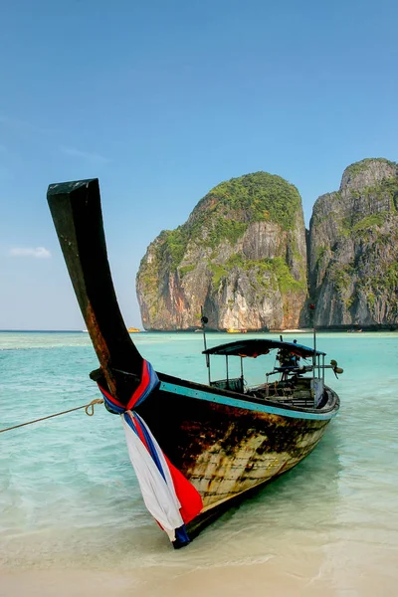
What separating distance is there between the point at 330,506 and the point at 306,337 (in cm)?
5665

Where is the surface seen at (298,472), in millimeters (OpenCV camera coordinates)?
(1525, 2647, 6840)

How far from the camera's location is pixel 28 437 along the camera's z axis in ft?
31.6

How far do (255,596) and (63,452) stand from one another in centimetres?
579

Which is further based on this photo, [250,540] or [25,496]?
[25,496]

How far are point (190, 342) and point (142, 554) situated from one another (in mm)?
49910

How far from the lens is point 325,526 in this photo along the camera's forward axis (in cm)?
489

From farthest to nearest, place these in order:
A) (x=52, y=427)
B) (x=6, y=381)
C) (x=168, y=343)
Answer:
(x=168, y=343) → (x=6, y=381) → (x=52, y=427)

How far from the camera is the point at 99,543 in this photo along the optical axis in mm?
4633

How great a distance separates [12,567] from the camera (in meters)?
4.11

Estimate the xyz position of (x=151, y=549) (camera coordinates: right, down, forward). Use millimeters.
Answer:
(-463, 2463, 4398)

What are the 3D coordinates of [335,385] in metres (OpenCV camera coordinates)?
(5.24, 3.34, 17.19)

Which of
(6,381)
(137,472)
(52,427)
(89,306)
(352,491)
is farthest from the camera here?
(6,381)

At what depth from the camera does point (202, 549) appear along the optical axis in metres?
4.30

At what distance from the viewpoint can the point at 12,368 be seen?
23531mm

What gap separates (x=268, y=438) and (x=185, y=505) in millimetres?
1394

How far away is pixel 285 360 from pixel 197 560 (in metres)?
6.80

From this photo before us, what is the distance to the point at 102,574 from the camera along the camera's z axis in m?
3.97

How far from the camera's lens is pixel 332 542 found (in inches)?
177

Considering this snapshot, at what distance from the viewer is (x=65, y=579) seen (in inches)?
153

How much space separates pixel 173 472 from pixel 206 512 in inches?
31.6

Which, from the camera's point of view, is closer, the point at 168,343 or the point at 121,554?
the point at 121,554
